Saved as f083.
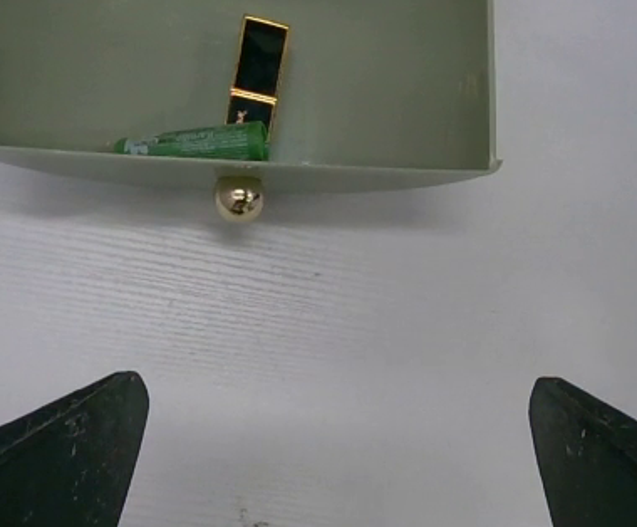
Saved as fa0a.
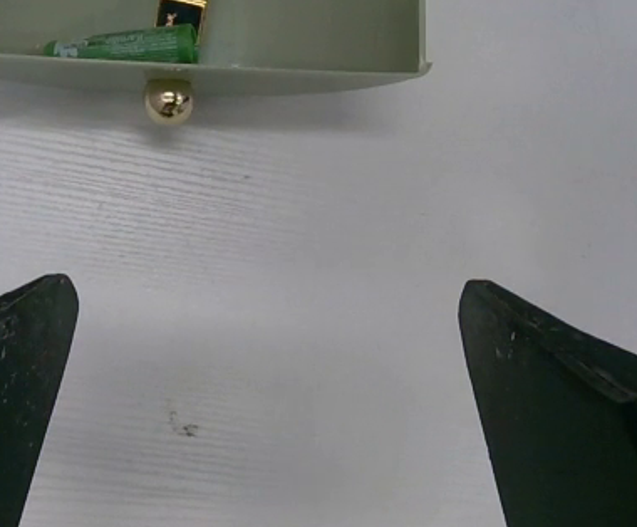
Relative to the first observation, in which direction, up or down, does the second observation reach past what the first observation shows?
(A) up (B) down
B

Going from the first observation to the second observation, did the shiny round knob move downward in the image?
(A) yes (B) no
B

